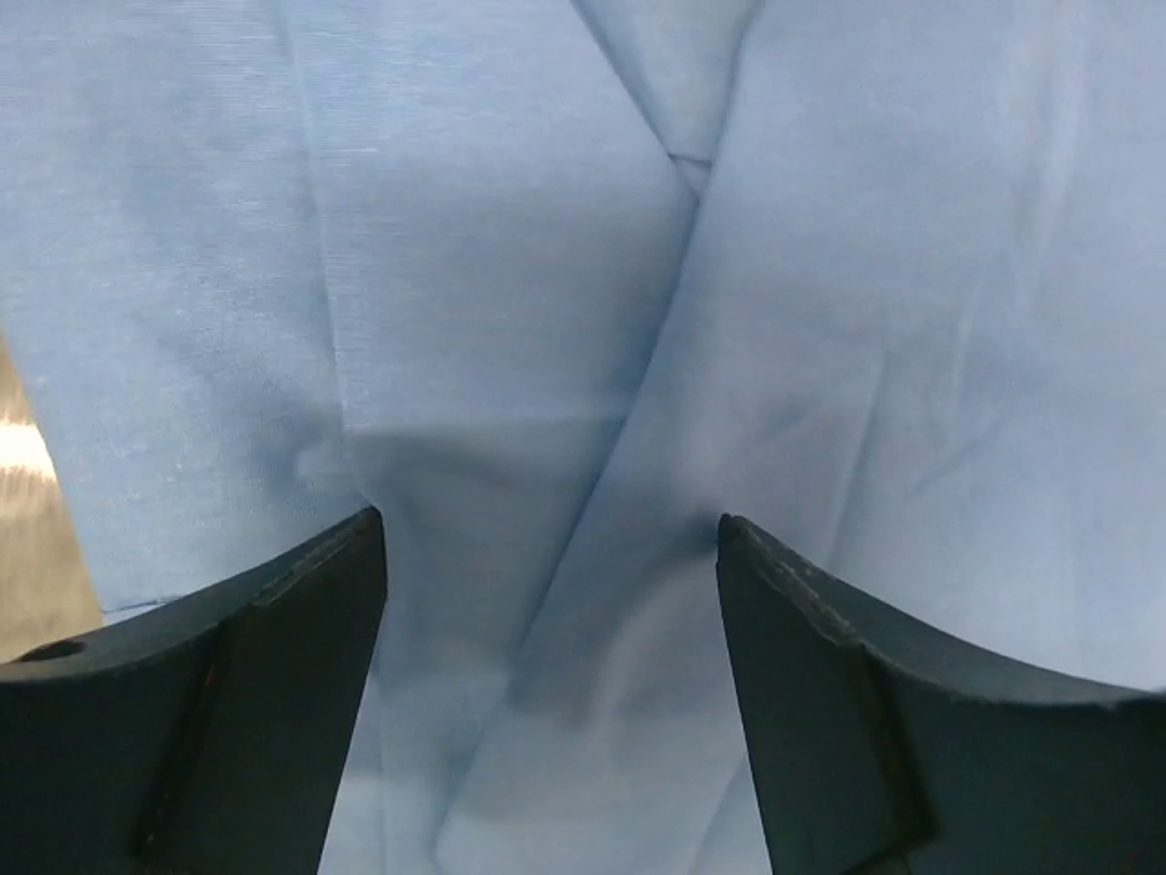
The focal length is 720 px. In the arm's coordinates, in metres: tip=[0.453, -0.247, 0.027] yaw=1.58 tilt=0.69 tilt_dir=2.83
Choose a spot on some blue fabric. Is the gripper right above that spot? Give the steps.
Blue fabric: at (565, 283)
Where the gripper would land: (542, 510)
Offset right in the picture ~ 0.005 m
Offset up in the picture ~ 0.050 m
Picture right, in the arm's axes = (cos(yaw), sin(yaw)) = (cos(1.58), sin(1.58)) = (-0.009, 1.000)
Picture up, in the arm's axes = (-sin(yaw), cos(yaw)) = (-1.000, -0.009)
Move = offset right * picture right + offset up * picture up = 0.005 * (-0.009, 1.000) + 0.050 * (-1.000, -0.009) = (-0.050, 0.005) m
New position = tip + move = (0.453, -0.247) + (-0.050, 0.005) = (0.403, -0.242) m
Length of the move = sqrt((-0.050)**2 + 0.005**2) = 0.050 m
Lined up (within 0.02 m)? 0.050 >= 0.02, so no
